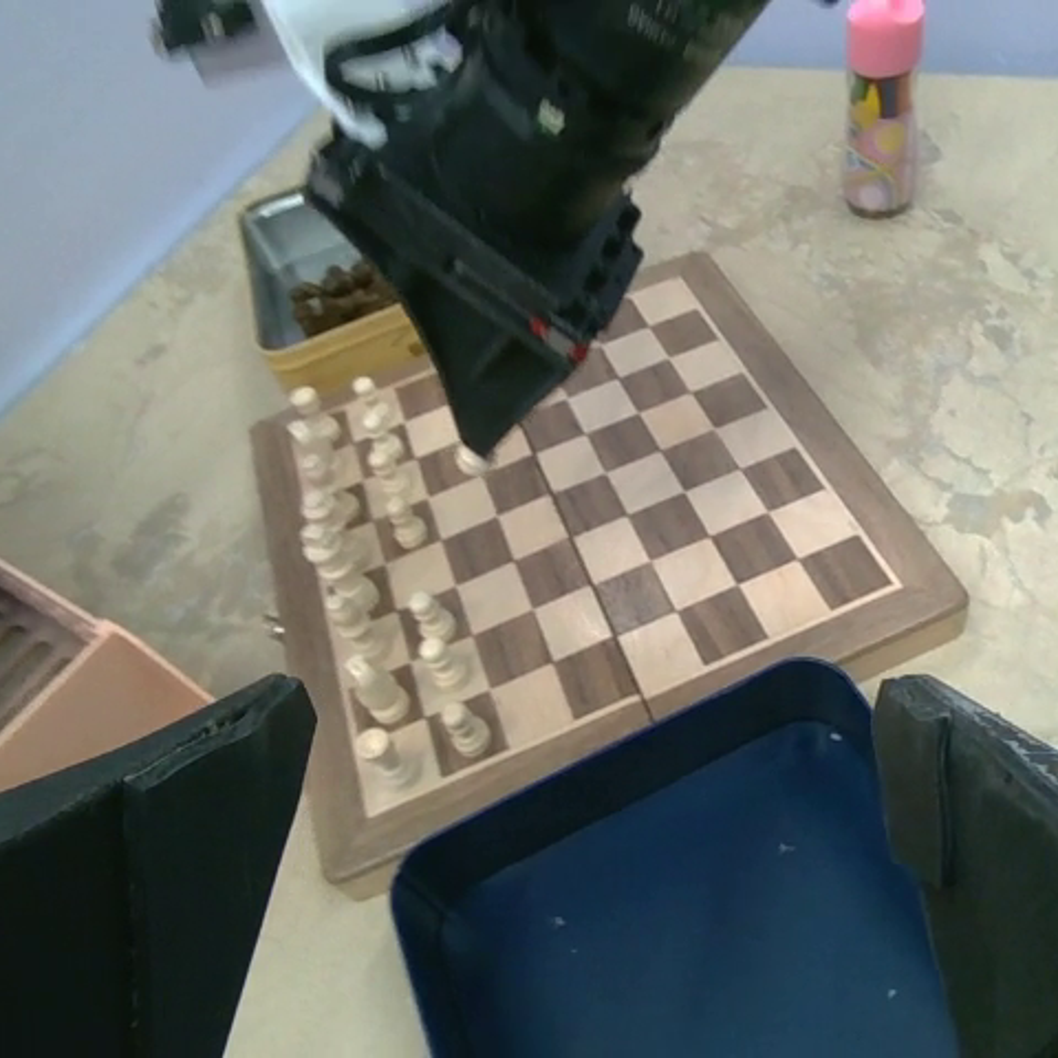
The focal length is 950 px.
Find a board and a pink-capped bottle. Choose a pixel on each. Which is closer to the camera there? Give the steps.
Board: pixel (675, 545), depth ≈ 43.8 cm
Pink-capped bottle: pixel (869, 87), depth ≈ 54.2 cm
Comparison: 43.8 < 54.2
Answer: board
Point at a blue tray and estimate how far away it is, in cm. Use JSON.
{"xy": [662, 909], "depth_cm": 36.1}
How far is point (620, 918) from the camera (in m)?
0.362
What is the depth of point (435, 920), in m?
0.360
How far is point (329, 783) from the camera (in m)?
0.394
